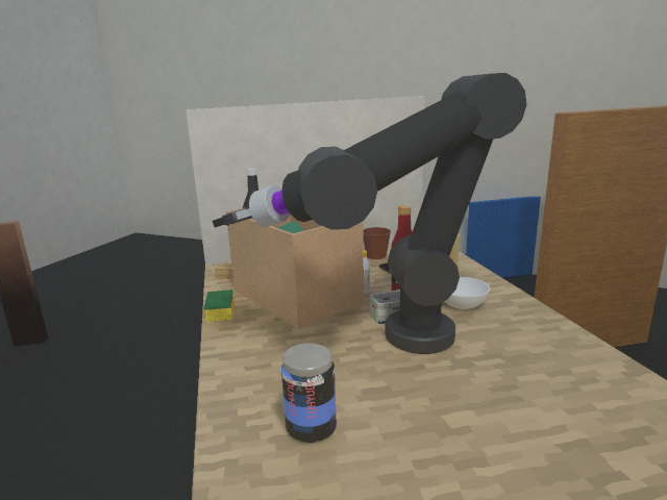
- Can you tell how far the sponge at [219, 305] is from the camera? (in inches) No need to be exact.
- 42 inches
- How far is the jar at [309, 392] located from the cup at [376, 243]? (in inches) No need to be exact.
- 32 inches
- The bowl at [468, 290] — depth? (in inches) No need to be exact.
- 46 inches
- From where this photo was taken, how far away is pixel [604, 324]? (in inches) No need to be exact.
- 92 inches
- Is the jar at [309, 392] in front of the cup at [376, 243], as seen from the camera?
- Yes
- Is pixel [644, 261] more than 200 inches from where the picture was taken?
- No
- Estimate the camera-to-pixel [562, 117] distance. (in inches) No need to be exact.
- 78 inches
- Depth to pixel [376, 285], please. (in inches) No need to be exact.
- 50 inches
